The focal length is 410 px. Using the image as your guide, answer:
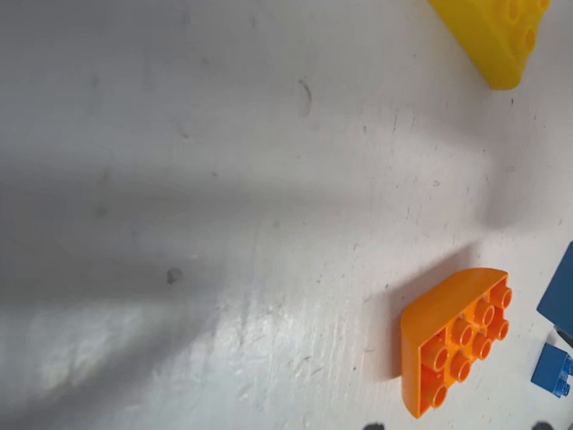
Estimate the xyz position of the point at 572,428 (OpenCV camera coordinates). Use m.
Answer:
(0.337, 0.248, 0.423)

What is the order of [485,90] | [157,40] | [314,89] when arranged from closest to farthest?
[157,40], [314,89], [485,90]

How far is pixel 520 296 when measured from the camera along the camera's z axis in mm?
236

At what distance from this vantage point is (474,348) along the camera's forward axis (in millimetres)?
164

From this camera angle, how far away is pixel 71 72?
8.5 centimetres

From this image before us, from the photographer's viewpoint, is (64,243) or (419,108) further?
(419,108)

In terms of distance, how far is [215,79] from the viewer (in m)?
0.097

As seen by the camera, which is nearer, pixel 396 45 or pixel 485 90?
pixel 396 45

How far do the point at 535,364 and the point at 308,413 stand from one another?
24.0 cm

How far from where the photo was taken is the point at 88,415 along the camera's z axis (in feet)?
0.338

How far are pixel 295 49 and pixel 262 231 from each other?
44 mm

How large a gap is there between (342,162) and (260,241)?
32 millimetres

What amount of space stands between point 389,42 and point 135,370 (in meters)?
0.103

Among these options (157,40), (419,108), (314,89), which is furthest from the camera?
(419,108)

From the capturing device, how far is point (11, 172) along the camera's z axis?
8.5 cm

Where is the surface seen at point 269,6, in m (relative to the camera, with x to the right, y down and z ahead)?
(-0.003, -0.045, 0.099)

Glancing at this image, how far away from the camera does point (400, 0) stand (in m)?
0.119

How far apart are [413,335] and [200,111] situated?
101 millimetres

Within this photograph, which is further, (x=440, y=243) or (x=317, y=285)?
(x=440, y=243)

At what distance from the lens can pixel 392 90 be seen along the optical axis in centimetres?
12.7

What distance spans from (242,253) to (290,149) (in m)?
0.027

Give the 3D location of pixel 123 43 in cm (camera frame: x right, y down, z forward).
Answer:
(-2.7, -2.9, 8.7)

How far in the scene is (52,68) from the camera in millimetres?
84
